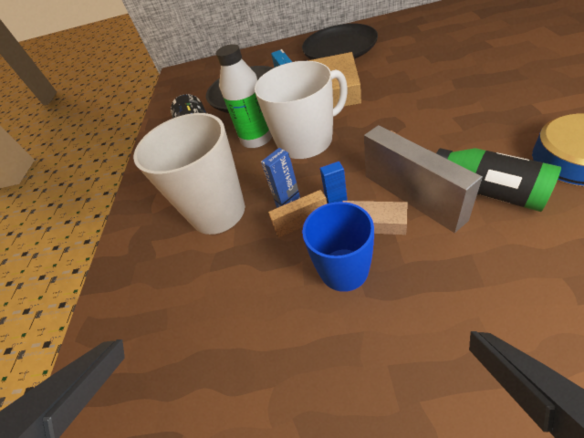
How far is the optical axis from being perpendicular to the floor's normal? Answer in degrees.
49
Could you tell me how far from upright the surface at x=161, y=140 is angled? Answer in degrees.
5
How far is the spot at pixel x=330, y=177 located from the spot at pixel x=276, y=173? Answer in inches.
2.3
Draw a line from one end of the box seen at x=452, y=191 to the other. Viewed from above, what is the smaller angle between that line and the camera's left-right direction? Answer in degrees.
53
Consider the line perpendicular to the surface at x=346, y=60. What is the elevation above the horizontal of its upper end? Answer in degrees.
90
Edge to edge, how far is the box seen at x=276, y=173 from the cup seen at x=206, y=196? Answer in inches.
1.3
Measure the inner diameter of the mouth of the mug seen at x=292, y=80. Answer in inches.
3.7
